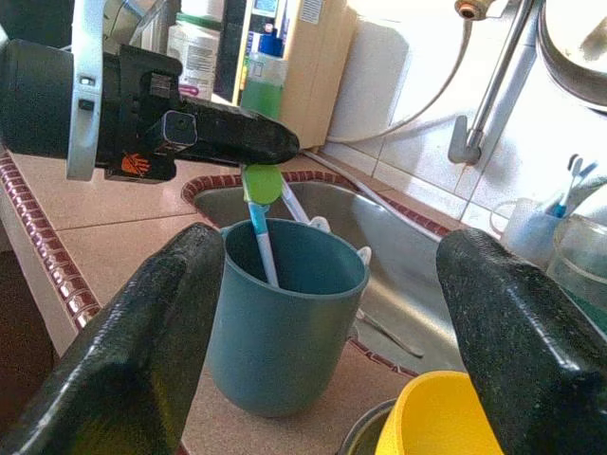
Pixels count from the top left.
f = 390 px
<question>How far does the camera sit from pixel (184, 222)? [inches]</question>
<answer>16.1 in</answer>
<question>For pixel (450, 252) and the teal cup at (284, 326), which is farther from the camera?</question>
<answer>the teal cup at (284, 326)</answer>
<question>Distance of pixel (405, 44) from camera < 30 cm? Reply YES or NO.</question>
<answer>NO</answer>
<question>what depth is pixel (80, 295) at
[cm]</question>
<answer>27.9 cm</answer>
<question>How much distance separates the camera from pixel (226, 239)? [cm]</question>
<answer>20.8 cm</answer>
